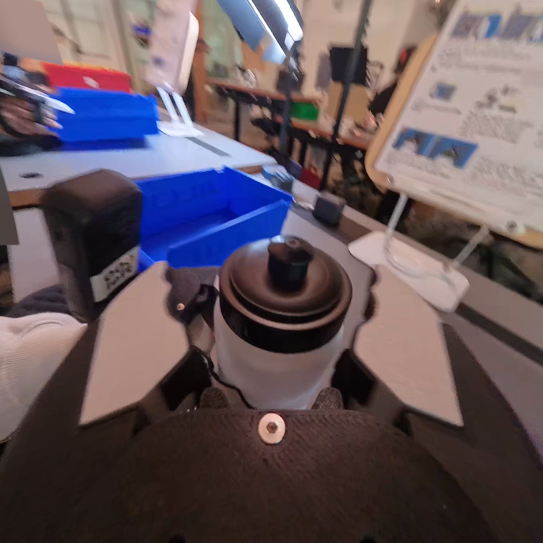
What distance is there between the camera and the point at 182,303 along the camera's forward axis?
0.531 ft

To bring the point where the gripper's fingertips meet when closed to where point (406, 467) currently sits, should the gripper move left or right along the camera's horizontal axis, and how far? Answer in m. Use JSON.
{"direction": "right", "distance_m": 0.028}

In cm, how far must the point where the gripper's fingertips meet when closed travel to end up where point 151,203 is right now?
40.2

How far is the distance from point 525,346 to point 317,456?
53.6 cm

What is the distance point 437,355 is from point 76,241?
155 millimetres

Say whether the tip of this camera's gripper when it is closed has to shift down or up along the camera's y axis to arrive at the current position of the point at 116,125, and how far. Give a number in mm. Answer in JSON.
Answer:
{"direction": "up", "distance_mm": 476}

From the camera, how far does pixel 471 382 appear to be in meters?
0.064

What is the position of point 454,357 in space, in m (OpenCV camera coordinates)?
(0.057, 0.027, 0.071)

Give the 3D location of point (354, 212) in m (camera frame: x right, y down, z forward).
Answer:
(0.255, -0.182, 0.698)

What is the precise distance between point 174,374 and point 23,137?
94.7 cm

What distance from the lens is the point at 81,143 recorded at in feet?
2.355

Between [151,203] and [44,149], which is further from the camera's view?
[44,149]

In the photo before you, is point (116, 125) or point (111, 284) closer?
point (111, 284)

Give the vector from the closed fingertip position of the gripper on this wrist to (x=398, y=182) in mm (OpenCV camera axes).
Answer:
(240, -158, 281)

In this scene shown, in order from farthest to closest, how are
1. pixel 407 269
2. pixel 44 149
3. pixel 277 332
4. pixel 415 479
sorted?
pixel 44 149 > pixel 407 269 > pixel 277 332 > pixel 415 479

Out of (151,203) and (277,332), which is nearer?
(277,332)

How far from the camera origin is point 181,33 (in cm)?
79.2

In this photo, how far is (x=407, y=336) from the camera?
0.254 feet

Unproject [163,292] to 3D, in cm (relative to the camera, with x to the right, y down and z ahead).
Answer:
(-4.5, 0.9, 9.6)

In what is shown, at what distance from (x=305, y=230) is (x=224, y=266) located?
1.584ft

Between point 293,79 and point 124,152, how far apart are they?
0.627m

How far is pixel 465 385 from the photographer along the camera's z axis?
6.3 cm

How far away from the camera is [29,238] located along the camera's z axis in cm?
41.0

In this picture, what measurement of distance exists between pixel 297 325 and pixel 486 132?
46.3 centimetres

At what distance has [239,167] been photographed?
2.514 feet

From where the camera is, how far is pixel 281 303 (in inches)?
3.67

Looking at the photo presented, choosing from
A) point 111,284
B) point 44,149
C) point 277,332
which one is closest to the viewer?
point 277,332
